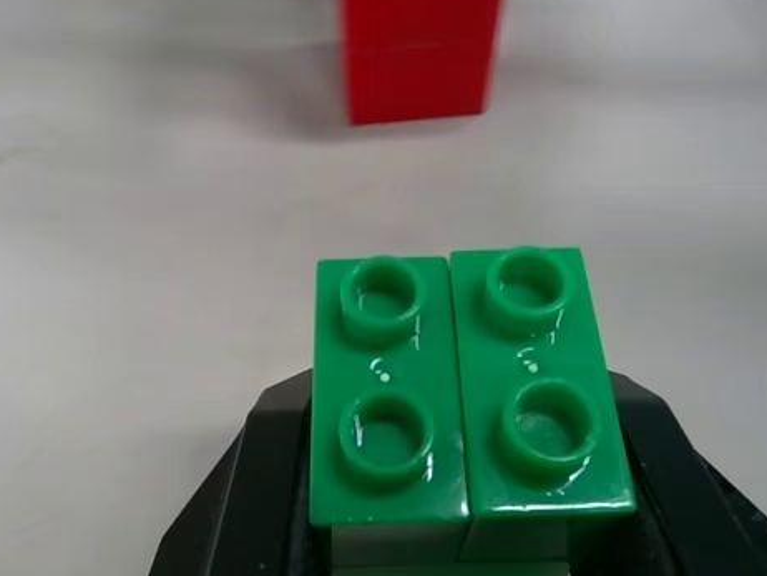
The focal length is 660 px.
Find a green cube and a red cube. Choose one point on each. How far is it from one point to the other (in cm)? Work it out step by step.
Green cube: pixel (467, 402), depth ≈ 7.1 cm
Red cube: pixel (417, 37), depth ≈ 12.6 cm
Gap across the image ≈ 6.7 cm
Depth gap = 12.6 - 7.1 = 5.5 cm
Total distance = sqrt(gap across the image^2 + depth gap^2) = sqrt(6.7^2 + 5.5^2) = 8.7 cm
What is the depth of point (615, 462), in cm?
6.8
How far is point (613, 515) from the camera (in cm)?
6.7
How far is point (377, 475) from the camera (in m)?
0.065
